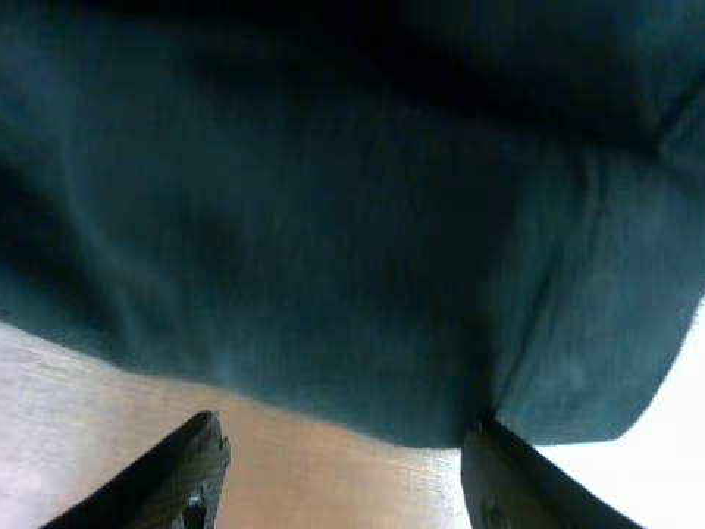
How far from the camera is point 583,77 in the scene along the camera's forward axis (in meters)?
0.103

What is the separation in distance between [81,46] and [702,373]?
17.4cm

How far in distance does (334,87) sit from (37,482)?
0.189 metres

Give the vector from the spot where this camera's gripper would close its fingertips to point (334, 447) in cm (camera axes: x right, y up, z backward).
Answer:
(-0.4, -2.4, -5.7)

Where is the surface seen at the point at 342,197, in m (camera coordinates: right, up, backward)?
(-0.002, 0.016, -0.116)

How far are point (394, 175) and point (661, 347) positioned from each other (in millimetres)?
80

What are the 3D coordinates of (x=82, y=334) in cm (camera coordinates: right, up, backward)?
(-8.4, -2.2, -14.5)

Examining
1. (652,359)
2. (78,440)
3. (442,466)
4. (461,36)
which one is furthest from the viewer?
(78,440)

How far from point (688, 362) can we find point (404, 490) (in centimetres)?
9.0

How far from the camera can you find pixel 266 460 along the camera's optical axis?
0.159 m

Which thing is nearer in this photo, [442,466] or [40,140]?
[40,140]

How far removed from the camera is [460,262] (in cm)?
11.8

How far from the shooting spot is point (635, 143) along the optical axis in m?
0.106

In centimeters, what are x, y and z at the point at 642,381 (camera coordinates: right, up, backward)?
(7.6, -3.1, -12.5)

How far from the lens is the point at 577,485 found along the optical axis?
66 millimetres

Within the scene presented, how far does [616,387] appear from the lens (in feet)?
0.415

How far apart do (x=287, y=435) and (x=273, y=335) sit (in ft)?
0.136

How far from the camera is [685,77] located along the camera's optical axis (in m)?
0.098

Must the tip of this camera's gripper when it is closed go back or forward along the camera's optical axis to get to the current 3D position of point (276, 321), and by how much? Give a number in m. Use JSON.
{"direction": "forward", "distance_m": 0.035}

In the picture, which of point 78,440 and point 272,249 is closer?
point 272,249

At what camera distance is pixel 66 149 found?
12.2 cm

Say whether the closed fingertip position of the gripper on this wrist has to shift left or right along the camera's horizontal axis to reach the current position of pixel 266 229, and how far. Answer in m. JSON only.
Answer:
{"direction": "left", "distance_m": 0.020}

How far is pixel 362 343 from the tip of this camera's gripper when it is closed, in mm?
36

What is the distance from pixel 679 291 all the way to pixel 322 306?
0.087 m

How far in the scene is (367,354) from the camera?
0.425ft

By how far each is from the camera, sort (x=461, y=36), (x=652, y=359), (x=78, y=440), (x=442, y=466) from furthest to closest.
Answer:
(x=78, y=440) > (x=442, y=466) > (x=652, y=359) > (x=461, y=36)
